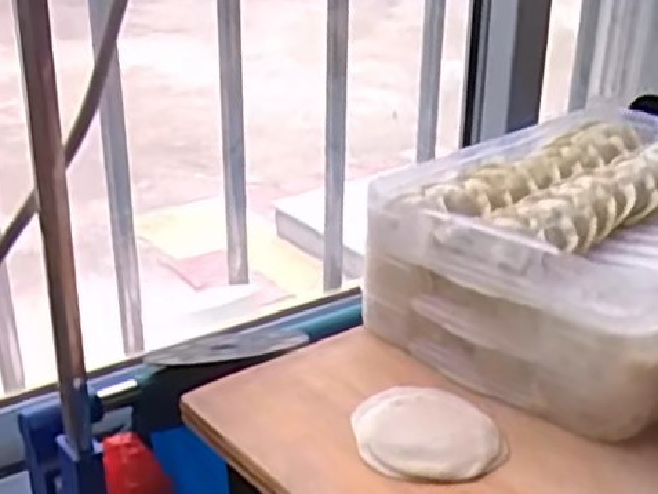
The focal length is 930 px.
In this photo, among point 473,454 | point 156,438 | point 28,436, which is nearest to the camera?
point 473,454

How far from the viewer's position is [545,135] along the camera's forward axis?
692mm

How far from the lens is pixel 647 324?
1.538ft

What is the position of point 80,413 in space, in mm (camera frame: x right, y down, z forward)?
(-157, 105, 572)

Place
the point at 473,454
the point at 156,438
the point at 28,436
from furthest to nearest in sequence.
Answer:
the point at 156,438
the point at 28,436
the point at 473,454

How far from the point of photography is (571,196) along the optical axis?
590mm

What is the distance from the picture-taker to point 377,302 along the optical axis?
58.7 centimetres

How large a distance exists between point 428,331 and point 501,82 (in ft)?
1.246

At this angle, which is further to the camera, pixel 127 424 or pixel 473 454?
pixel 127 424

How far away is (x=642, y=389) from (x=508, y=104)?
0.465 metres

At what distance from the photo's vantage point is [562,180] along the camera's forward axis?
63.2 cm

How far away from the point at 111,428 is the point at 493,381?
249 millimetres

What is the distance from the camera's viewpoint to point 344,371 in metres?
0.556

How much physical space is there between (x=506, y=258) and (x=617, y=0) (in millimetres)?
711

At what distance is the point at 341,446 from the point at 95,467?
142mm

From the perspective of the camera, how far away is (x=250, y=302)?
34.30 inches

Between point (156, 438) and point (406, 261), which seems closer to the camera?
point (406, 261)

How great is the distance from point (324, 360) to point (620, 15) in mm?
741

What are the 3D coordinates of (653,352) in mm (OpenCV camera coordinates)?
(163, 54, 475)

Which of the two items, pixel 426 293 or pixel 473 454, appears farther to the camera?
pixel 426 293

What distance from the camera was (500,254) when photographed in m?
0.515

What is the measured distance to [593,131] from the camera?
69.8cm

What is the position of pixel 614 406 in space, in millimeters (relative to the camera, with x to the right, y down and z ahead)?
(146, 82, 480)
